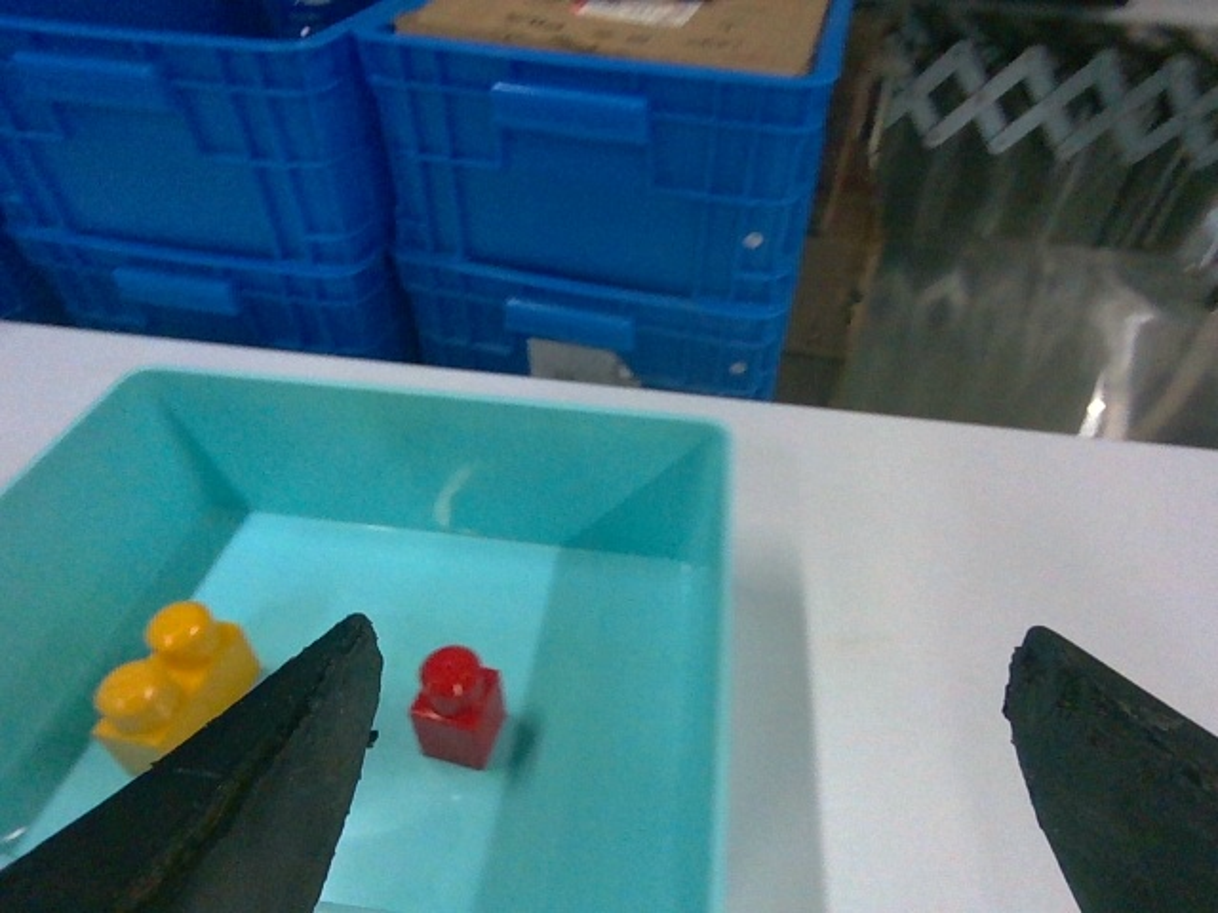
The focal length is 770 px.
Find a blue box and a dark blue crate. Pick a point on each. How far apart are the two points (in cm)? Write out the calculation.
Blue box: pixel (573, 166), depth ~ 52.5 cm
Dark blue crate: pixel (480, 314), depth ~ 62.7 cm
Offset in the image plane ~ 11.6 cm
Depth offset = 62.7 - 52.5 = 10.2 cm
Straight-line distance = sqrt(offset in the image plane**2 + depth offset**2) = sqrt(11.6**2 + 10.2**2) = 15.4 cm
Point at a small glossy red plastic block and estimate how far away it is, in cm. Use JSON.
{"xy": [459, 712], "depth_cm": 32.0}
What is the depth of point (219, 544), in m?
0.434
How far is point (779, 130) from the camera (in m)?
0.479
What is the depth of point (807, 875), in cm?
32.2
